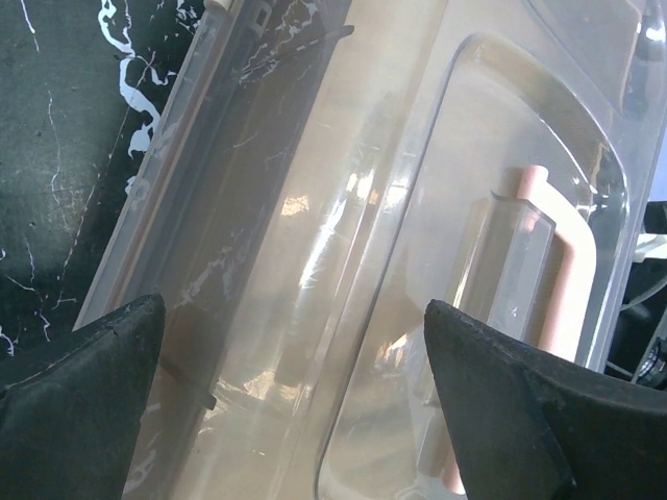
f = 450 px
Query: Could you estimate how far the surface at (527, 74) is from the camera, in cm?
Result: 18.4 centimetres
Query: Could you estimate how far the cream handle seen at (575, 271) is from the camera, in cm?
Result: 19.4 centimetres
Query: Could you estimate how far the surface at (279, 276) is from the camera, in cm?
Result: 12.8 centimetres
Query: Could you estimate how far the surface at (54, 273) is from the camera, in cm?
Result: 26.4 centimetres
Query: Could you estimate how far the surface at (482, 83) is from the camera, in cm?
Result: 16.8 centimetres
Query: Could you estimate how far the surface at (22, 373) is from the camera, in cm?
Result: 7.8 centimetres
